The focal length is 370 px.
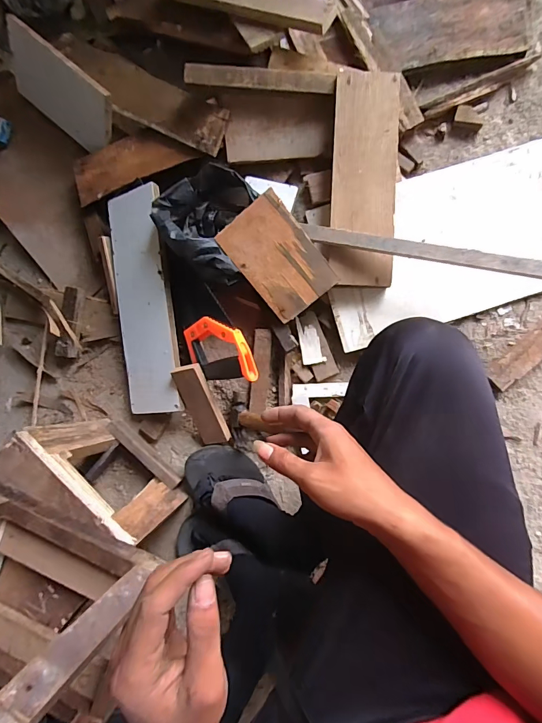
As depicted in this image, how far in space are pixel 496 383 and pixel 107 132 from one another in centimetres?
85.5

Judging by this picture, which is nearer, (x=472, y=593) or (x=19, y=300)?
(x=472, y=593)

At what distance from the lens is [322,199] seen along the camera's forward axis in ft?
2.197

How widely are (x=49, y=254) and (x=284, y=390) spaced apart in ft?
1.877

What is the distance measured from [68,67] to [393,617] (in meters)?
0.981

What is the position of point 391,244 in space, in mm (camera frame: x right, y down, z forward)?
(190, -184, 579)

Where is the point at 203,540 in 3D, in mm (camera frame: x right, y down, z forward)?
(-119, 316, 652)

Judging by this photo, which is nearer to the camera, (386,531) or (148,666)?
(148,666)

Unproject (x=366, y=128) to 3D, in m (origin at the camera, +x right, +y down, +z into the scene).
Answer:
(0.159, -0.390, 0.613)

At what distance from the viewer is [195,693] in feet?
0.734

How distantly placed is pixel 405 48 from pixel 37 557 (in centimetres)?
100.7

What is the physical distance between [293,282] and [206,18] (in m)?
0.510

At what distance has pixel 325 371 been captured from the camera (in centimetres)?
68.0

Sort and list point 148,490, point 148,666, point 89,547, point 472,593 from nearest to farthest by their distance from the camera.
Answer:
1. point 148,666
2. point 472,593
3. point 89,547
4. point 148,490

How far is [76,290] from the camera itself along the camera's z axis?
2.373ft

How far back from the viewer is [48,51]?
0.692 m

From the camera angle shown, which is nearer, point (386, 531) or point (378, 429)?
point (386, 531)

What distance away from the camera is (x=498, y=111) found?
670mm

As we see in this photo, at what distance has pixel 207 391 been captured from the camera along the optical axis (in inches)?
25.01

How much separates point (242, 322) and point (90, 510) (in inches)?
15.04

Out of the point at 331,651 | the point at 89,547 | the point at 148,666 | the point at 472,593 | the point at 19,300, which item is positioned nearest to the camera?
the point at 148,666

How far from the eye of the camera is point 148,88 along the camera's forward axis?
0.682 metres

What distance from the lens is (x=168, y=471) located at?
2.188 ft
